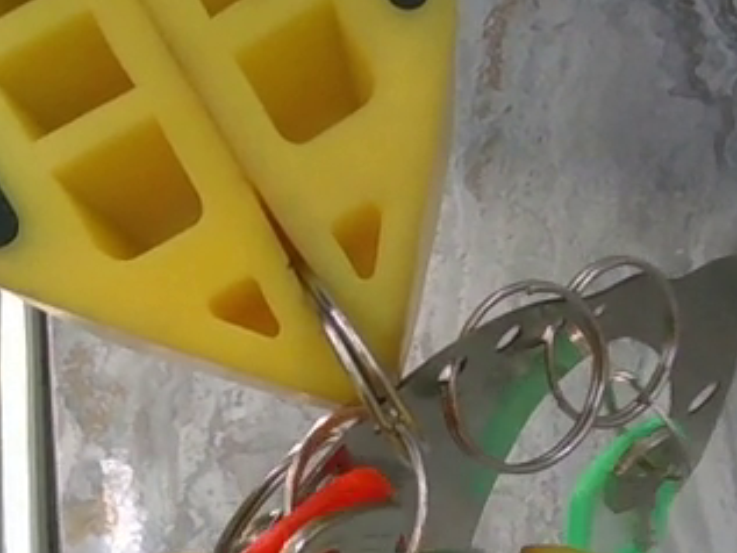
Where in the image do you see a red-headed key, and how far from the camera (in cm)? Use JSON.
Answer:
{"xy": [312, 507], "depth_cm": 9.4}

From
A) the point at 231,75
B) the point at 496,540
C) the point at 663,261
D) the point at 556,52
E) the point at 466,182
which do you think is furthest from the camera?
the point at 556,52

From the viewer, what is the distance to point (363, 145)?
0.275 feet

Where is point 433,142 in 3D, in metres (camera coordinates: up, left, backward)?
(0.013, -0.006, -0.086)

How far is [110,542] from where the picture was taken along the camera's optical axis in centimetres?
28.9

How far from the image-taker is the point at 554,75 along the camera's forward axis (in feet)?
1.197

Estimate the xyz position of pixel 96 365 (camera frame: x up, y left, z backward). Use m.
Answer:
(-0.032, 0.097, -0.323)

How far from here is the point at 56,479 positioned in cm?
30.4

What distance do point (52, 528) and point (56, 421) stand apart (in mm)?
37

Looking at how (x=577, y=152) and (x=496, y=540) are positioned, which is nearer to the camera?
(x=496, y=540)

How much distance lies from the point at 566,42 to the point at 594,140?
5.2 centimetres

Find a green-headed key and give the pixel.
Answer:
(633, 475)

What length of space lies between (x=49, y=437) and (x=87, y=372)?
25 mm

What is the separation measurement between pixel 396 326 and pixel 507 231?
24.9cm

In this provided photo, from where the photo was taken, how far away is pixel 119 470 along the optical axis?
301 mm

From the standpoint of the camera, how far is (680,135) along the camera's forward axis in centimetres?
34.2

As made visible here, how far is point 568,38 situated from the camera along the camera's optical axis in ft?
1.228

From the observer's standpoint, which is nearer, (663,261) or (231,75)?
(231,75)

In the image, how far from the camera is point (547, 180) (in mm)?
339
